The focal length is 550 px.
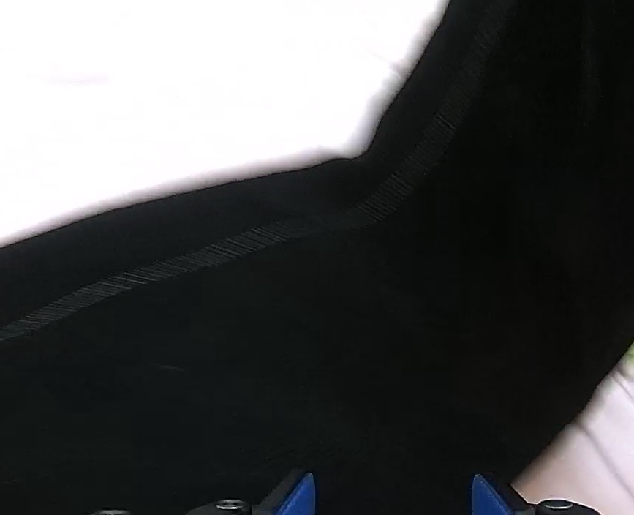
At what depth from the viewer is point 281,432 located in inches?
8.91

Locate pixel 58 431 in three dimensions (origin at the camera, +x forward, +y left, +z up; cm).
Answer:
(21.5, 11.8, -7.2)

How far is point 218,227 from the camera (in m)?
0.32

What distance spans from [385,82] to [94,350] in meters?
0.34

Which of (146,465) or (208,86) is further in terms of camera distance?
(208,86)

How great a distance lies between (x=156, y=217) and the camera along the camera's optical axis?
323 mm

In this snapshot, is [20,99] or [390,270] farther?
[20,99]

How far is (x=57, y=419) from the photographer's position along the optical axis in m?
0.22

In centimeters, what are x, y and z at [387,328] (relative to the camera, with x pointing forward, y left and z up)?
(27.9, -3.7, -3.7)

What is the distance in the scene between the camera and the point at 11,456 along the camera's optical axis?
0.20m

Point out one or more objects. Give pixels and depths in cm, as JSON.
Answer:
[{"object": "pink bedspread", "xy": [96, 53], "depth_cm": 45.8}]

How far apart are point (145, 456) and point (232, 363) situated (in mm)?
65

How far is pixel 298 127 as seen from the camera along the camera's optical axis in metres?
0.41

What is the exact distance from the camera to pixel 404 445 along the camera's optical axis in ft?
0.74

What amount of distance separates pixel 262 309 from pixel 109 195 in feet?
0.47

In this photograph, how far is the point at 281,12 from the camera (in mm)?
538

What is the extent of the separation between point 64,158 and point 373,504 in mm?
319

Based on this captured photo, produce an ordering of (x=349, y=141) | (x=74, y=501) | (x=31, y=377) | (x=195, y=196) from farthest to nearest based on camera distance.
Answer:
(x=349, y=141) → (x=195, y=196) → (x=31, y=377) → (x=74, y=501)
